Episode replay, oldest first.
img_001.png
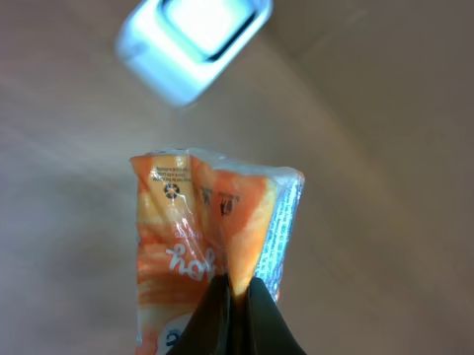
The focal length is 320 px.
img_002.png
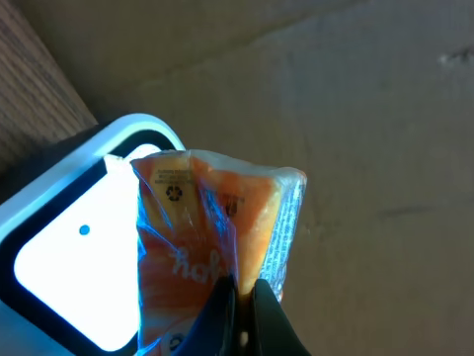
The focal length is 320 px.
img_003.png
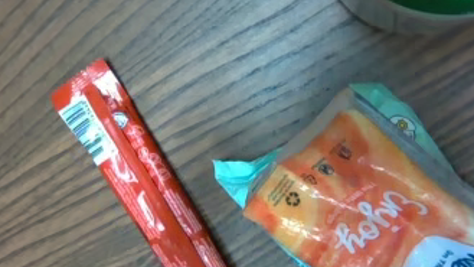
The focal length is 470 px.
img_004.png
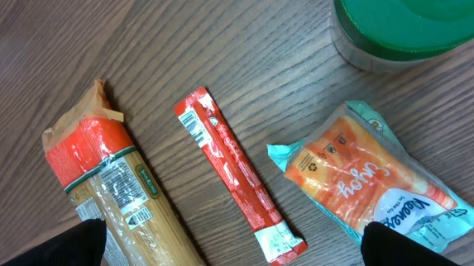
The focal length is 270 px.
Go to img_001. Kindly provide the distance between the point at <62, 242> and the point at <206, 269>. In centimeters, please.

Approx. 24.1 centimeters.

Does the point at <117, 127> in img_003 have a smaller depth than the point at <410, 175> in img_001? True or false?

True.

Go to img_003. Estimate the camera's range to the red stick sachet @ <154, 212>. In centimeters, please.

Approx. 21.2 centimeters.

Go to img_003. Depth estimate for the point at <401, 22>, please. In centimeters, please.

Approx. 16.8 centimeters.

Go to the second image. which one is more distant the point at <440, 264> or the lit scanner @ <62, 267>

The point at <440, 264>.

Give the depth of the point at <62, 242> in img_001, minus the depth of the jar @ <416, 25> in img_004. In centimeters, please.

18.9 centimeters.

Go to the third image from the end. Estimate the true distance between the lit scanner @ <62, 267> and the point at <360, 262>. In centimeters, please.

Approx. 21.5 centimeters.

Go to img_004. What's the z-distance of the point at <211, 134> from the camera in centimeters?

Approx. 21.7 centimeters.

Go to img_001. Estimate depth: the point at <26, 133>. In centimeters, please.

Approx. 28.9 centimeters.

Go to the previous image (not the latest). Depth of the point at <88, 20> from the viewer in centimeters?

Approx. 21.7 centimeters.

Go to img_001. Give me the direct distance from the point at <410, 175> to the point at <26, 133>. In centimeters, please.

Approx. 45.6 centimeters.

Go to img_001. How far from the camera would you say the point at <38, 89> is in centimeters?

Approx. 29.5 centimeters.

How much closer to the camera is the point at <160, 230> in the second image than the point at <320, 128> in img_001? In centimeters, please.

32.2 centimeters.

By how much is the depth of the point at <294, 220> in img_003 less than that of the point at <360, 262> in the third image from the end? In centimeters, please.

9.4 centimeters.

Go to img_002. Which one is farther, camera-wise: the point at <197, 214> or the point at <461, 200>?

The point at <461, 200>.

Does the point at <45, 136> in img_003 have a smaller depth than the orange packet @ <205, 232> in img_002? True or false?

False.

